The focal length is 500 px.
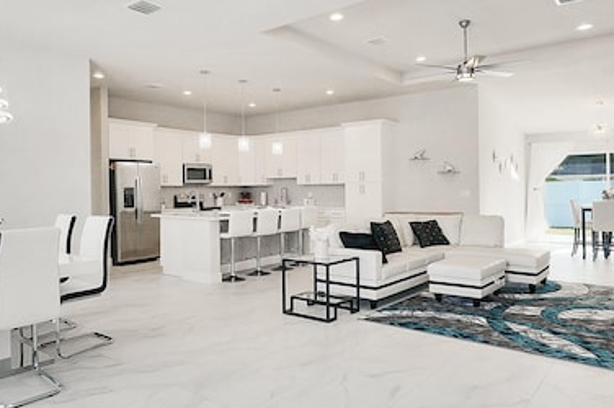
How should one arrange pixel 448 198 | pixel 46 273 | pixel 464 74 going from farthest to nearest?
pixel 448 198, pixel 464 74, pixel 46 273

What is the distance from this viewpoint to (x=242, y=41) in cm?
560

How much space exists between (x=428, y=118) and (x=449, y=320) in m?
4.88

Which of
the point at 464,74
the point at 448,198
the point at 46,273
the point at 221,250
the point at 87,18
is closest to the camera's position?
the point at 46,273

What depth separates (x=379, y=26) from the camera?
18.9ft

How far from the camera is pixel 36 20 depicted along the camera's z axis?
462 cm

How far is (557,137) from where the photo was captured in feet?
43.6

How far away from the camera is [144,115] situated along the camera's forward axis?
360 inches

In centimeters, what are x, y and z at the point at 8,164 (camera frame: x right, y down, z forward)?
(-328, -44, 521)

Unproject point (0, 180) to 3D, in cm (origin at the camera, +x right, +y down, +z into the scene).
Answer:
(-332, -26, 514)

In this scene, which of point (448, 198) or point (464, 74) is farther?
point (448, 198)

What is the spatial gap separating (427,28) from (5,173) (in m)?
5.01

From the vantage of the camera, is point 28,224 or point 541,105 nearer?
point 28,224

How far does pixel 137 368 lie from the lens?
137 inches

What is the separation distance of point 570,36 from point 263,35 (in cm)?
381

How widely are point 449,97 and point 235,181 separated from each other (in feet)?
15.0

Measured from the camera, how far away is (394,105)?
9.21 metres

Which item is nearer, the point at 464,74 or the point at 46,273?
the point at 46,273

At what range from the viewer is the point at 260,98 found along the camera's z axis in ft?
29.7

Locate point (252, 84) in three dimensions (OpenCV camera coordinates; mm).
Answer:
(-889, -1909, 7796)

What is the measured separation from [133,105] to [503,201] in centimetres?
749

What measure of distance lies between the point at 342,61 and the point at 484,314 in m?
3.67

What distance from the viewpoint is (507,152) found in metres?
10.8
